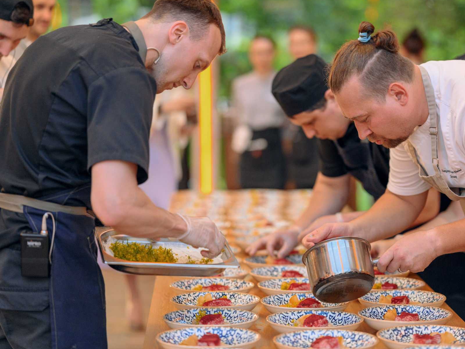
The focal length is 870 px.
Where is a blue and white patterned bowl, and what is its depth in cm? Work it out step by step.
Location: (312, 335)
Edge pixels: (273, 340), (377, 340)
Apparent size = 377 - 273 = 104 px
Physical size ≈ 21.1 cm
Depth = focal length * physical size / apparent size = 870 * 21.1 / 104 = 176.5 cm
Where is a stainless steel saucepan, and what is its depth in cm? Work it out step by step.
Location: (340, 269)
Edge pixels: (308, 274), (377, 263)
Apparent size = sqrt((377 - 308)^2 + (274 - 263)^2) = 70 px
Physical size ≈ 15.2 cm
Depth = focal length * physical size / apparent size = 870 * 15.2 / 70 = 188.9 cm
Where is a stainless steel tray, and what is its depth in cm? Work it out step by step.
Location: (160, 266)
Edge pixels: (100, 249), (237, 267)
Apparent size = sqrt((237 - 100)^2 + (267 - 249)^2) = 138 px
Physical size ≈ 31.3 cm
Depth = focal length * physical size / apparent size = 870 * 31.3 / 138 = 197.3 cm
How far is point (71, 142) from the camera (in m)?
1.803
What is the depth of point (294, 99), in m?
2.670
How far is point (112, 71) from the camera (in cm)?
173.9
